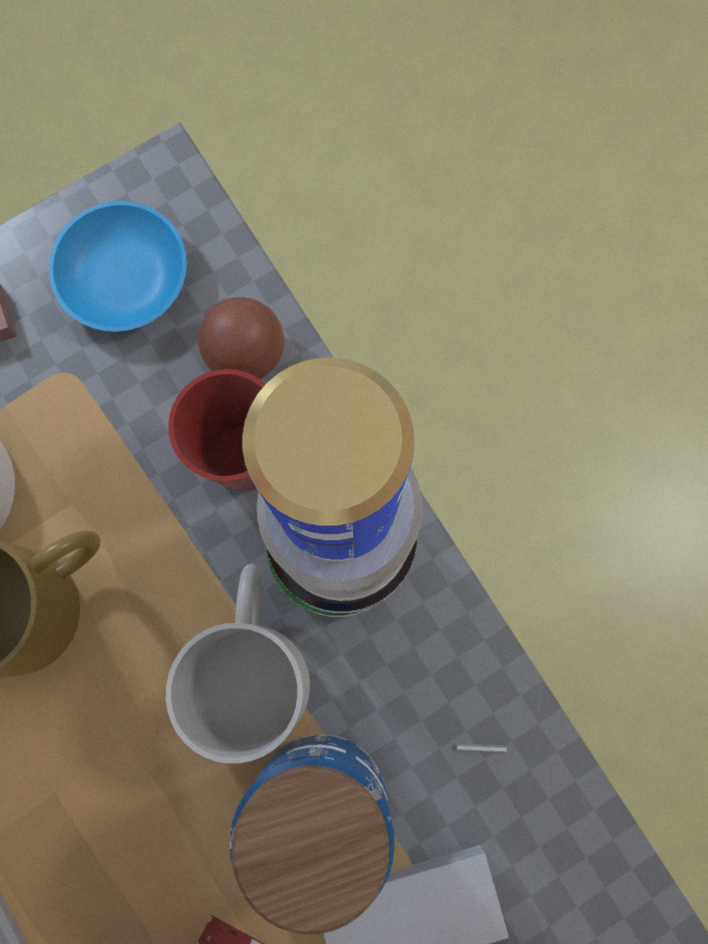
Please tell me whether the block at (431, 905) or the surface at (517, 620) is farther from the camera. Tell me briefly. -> That's the surface at (517, 620).
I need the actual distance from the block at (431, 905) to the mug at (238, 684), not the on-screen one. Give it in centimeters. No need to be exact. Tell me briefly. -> They're about 18 cm apart.
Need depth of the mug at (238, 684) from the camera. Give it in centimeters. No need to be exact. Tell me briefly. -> Depth: 61 cm.
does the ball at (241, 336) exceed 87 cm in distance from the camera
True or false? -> false
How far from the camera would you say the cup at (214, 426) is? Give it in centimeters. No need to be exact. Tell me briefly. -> The cup at (214, 426) sits about 62 cm away.
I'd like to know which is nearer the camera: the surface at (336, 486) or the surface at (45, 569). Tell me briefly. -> The surface at (336, 486), by the look of it.
